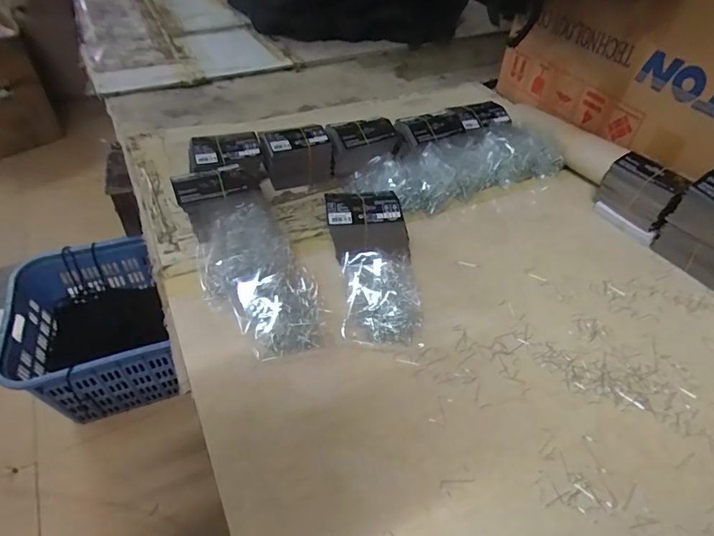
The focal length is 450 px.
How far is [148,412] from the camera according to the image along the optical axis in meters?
1.146

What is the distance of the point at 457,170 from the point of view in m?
0.697

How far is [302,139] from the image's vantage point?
68.6cm

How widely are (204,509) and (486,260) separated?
87.1cm

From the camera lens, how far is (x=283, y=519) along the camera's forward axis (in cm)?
38.4

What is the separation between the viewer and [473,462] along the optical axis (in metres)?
0.426

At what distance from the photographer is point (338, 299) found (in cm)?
54.7

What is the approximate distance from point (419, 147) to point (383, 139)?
60 mm

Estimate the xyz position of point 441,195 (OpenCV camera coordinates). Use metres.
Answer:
(0.128, -0.109, 0.675)

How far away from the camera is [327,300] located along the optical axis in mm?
551

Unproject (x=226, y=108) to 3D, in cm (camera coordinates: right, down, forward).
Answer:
(-26.4, -32.2, 90.4)

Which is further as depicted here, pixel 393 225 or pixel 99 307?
pixel 99 307

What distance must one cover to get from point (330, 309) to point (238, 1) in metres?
1.026

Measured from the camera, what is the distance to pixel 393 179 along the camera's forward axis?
67.7 cm

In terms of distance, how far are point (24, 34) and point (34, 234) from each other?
87.8 centimetres

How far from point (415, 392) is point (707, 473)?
285 mm

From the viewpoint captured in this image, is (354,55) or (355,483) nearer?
(355,483)

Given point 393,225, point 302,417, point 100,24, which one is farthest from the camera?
point 100,24

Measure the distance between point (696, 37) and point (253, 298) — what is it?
2.345ft

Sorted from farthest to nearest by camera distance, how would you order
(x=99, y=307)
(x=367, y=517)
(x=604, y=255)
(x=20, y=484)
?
1. (x=99, y=307)
2. (x=20, y=484)
3. (x=604, y=255)
4. (x=367, y=517)

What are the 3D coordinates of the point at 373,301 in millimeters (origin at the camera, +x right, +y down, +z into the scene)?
(20, 40, 538)

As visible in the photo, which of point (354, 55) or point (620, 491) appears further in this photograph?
point (354, 55)

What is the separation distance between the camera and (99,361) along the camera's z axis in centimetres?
96.5
